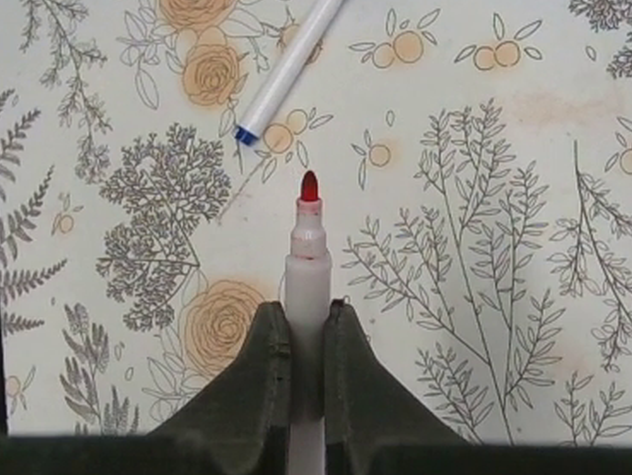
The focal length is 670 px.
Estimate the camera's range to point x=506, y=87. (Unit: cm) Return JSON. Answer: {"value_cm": 24.0}
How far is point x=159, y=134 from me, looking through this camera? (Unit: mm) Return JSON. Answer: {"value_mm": 282}
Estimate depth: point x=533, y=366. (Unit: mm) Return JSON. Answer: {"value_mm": 223}
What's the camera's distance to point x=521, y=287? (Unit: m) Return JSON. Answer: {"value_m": 0.228}
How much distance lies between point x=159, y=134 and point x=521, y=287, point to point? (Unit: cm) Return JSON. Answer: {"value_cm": 15.8}
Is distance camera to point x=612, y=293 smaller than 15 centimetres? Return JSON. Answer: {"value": false}
